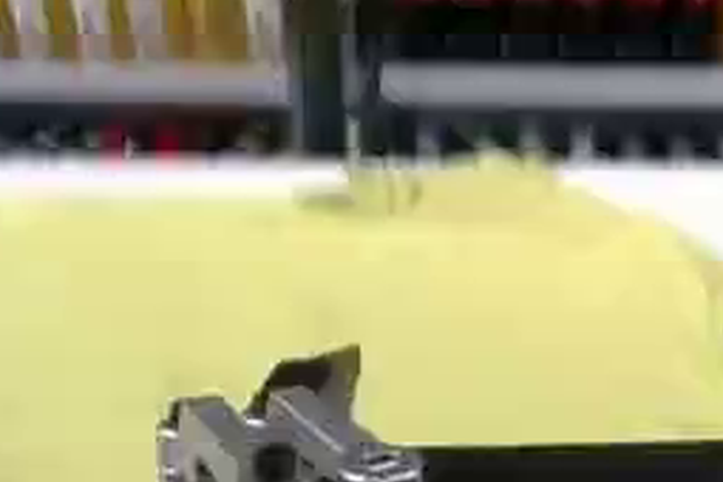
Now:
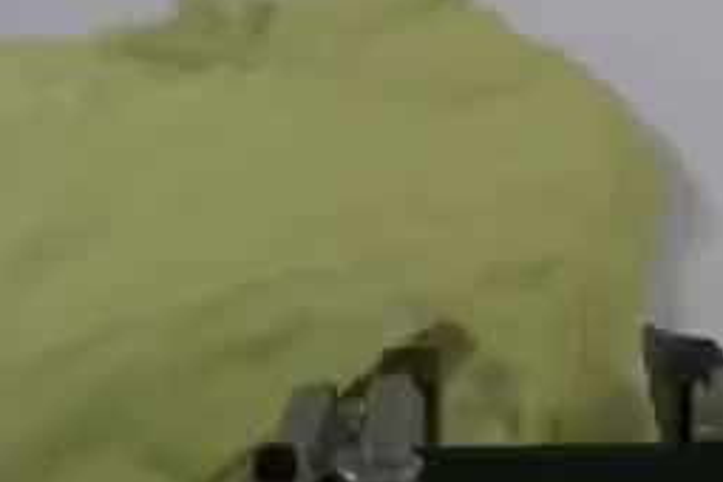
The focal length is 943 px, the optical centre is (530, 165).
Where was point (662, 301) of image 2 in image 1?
out of view
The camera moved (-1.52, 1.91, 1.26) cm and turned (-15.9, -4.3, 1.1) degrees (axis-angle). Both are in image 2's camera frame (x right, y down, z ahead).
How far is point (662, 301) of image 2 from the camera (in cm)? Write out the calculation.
In image 1: out of view, so can't triangulate
Estimated depth ≈ 31.5 cm
